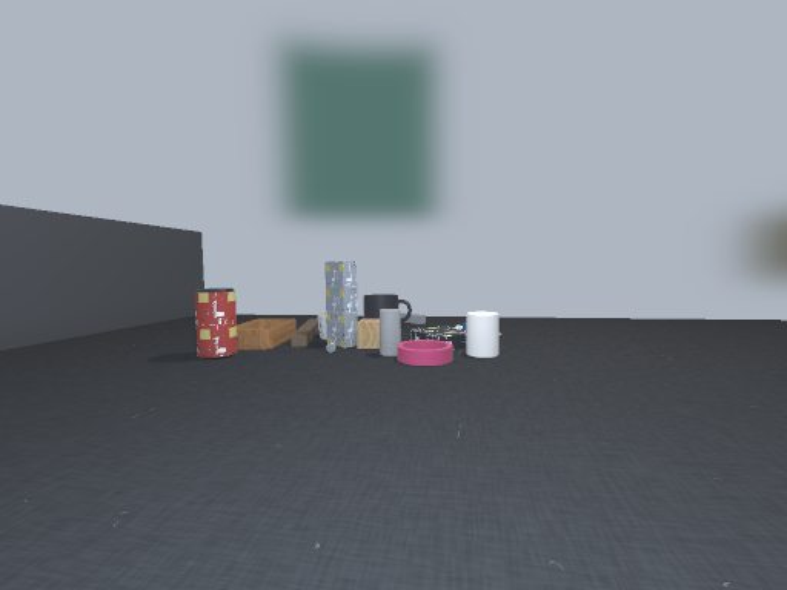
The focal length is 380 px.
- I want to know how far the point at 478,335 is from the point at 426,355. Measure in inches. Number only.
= 4.3
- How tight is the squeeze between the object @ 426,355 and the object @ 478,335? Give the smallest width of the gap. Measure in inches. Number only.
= 1.3
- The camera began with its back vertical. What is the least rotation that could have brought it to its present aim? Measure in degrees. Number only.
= 4
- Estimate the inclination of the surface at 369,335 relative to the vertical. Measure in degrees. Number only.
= 0
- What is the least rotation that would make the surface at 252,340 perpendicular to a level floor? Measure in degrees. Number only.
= 0
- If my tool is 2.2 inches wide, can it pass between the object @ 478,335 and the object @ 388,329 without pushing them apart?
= yes
